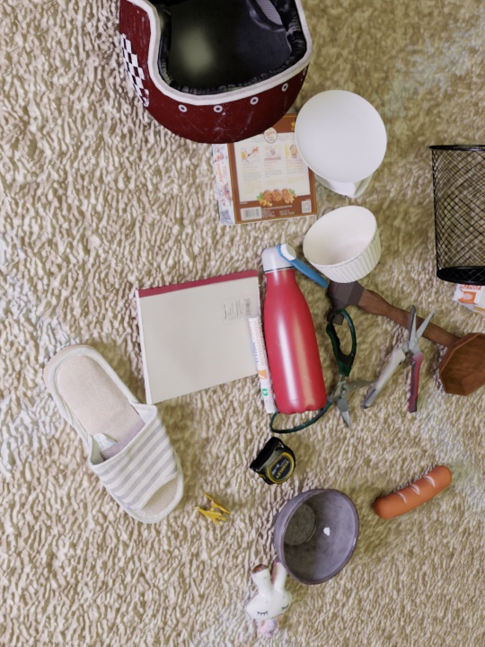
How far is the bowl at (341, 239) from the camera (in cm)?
121.0
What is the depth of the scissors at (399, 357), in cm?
133.6
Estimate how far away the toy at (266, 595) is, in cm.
123.9
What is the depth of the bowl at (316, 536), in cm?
124.7
